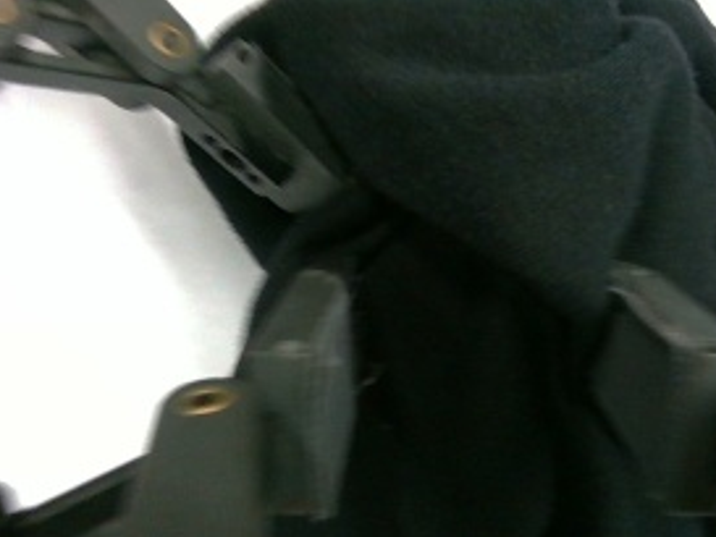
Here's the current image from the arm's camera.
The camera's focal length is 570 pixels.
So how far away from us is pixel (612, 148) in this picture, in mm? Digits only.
90

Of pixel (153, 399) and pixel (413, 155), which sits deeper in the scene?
pixel (153, 399)

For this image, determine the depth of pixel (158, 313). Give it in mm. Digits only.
154

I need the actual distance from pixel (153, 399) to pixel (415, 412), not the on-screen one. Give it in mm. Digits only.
75

